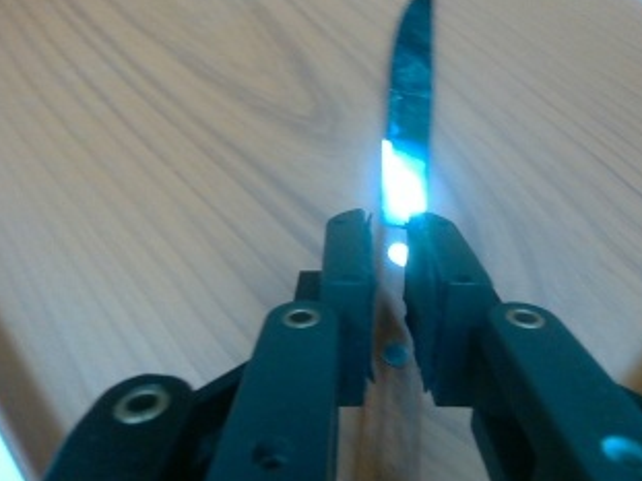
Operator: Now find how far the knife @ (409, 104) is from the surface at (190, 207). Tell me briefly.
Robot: I'd say 8.1 centimetres.
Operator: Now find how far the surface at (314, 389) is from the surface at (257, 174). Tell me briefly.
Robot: I'd say 10.0 centimetres.
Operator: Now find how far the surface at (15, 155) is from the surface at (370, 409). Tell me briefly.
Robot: I'd say 13.9 centimetres.
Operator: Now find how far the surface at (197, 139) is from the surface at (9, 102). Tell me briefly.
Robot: I'd say 6.9 centimetres.
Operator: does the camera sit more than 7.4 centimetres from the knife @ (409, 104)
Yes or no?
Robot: Yes
